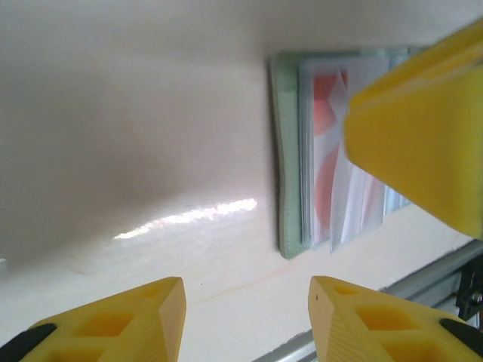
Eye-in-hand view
Input: Measuring the gap starting at the gripper and ending at the reddish card @ <326, 143>, which direction would the ruler point, from the camera's view, right or left?
Output: Right
Input: Coming at the reddish card @ <326, 143> from the side opposite the gripper: is that from the left or right in the image?
Output: Right
